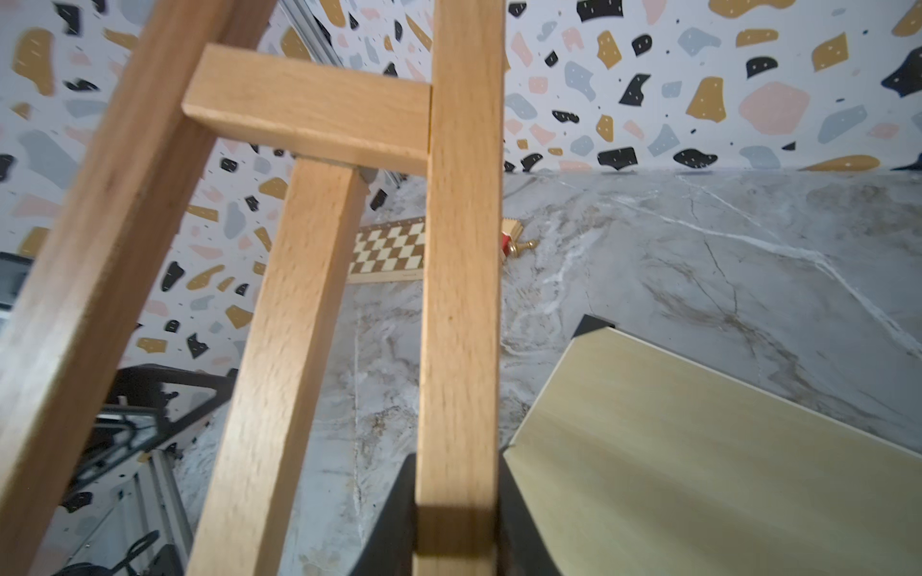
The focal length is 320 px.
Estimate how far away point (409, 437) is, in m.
0.384
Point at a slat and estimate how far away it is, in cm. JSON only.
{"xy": [309, 109], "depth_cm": 8.7}
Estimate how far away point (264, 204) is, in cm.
64.6
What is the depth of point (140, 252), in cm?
8.7
